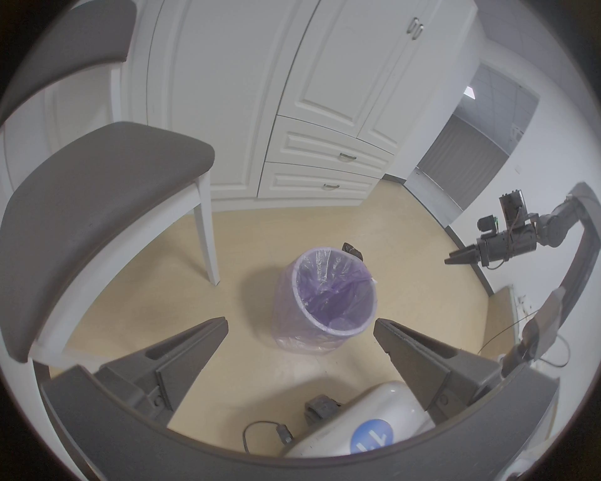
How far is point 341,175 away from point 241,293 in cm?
73.9

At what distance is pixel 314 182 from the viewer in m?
0.785

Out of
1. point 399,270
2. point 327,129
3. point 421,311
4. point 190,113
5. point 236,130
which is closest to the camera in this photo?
point 190,113

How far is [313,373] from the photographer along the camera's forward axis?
1.375 feet

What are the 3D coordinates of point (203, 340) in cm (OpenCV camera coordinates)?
(-4.8, 4.9, 6.5)

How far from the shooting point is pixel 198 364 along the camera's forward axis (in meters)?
0.059

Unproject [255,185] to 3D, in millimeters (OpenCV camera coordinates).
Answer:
(-189, -241, 660)

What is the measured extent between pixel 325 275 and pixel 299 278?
8.6cm

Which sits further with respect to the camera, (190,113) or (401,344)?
(190,113)

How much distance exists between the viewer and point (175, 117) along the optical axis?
1.051 feet

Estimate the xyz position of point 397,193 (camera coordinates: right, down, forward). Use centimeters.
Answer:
(122.7, -60.4, 181.8)

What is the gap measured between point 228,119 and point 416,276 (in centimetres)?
124.3

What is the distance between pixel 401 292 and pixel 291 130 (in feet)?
3.033

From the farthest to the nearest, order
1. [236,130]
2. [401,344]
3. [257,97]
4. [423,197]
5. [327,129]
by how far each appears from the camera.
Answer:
1. [423,197]
2. [327,129]
3. [236,130]
4. [257,97]
5. [401,344]

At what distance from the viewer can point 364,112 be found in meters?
0.554

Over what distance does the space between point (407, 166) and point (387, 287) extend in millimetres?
2110

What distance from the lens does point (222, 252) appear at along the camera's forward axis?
0.580m

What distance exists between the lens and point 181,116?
326 millimetres

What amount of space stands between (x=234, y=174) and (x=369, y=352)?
0.855 m

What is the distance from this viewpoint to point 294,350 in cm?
37.4

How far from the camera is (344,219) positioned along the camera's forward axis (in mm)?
1000

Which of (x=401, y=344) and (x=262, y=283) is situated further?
(x=262, y=283)

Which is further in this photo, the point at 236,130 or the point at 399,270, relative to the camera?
the point at 399,270
